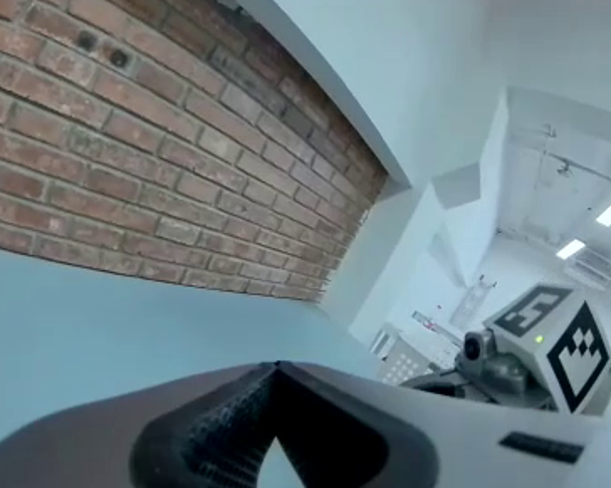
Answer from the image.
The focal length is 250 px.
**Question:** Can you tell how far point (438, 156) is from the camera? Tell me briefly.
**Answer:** Point (438, 156) sits 1.013m from the camera.

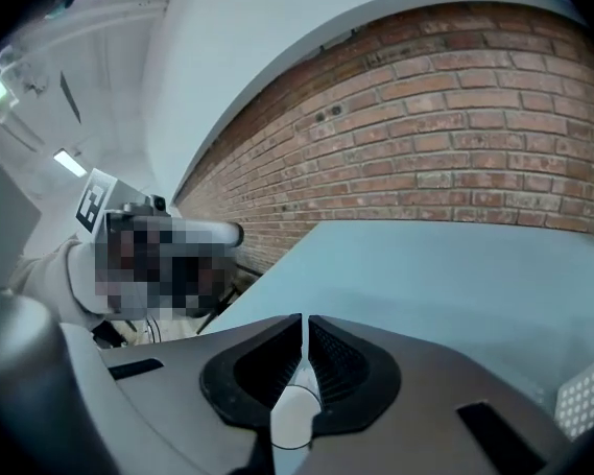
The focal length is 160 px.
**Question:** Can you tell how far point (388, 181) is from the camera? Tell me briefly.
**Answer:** Point (388, 181) sits 0.490m from the camera.

